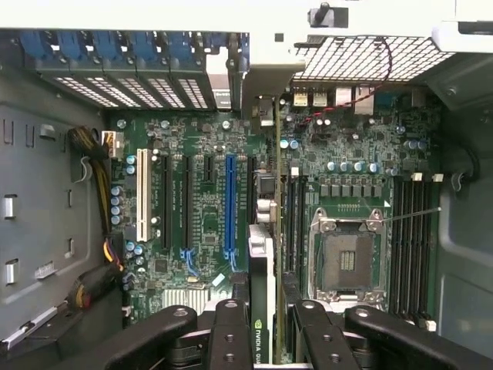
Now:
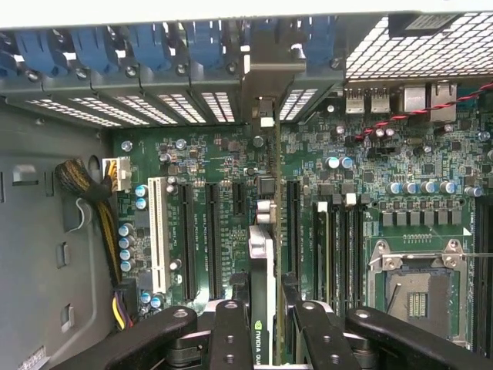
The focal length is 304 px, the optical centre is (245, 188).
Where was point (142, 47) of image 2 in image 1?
[139, 44]
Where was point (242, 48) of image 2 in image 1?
[205, 50]
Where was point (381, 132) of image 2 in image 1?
[321, 122]
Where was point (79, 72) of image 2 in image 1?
[95, 59]
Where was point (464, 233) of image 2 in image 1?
[385, 205]
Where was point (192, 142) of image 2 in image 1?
[174, 124]
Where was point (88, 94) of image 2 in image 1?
[100, 75]
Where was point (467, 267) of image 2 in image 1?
[387, 232]
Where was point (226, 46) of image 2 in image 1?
[195, 48]
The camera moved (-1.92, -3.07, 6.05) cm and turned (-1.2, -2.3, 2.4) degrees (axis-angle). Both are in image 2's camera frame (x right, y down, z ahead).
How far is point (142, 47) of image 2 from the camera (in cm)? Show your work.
Match in image 1: (139, 44)
Lens distortion: small
Without the rotation = (139, 44) rotated by (1.2, 2.3, -2.4) degrees = (146, 42)
Disparity in y = 42 − 47 = -5 px, too small to triangulate
Depth by eye ≈ 10.6 cm
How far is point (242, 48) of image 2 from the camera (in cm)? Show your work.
Match in image 1: (205, 50)
Lens distortion: small
Without the rotation = (205, 50) rotated by (1.2, 2.3, -2.4) degrees = (211, 45)
Disparity in x = 211 − 242 = -31 px
Pixels from centre = 211 − 245 = -34 px
Depth = (focal length × move right − pixels from centre × move ahead) / disparity = (304 × (-1.92) − (-34) × 6.05) / (-31) = (-583.68 − (-205.7)) / (-31) = -377.98 / (-31) = 12.2 cm
